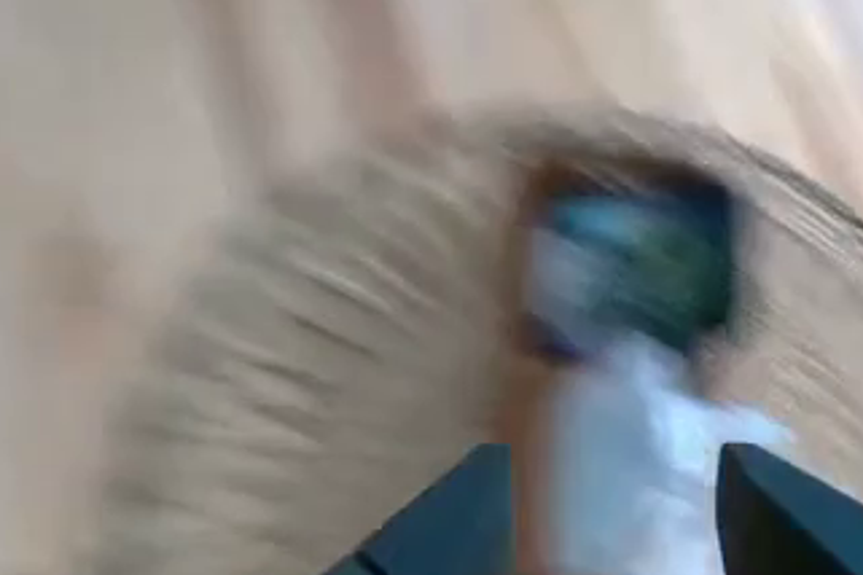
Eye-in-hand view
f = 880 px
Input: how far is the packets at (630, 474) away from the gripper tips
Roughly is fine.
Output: ~0.17 m
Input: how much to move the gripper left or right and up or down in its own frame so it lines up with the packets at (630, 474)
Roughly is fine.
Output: right: 0.01 m, then down: 0.08 m
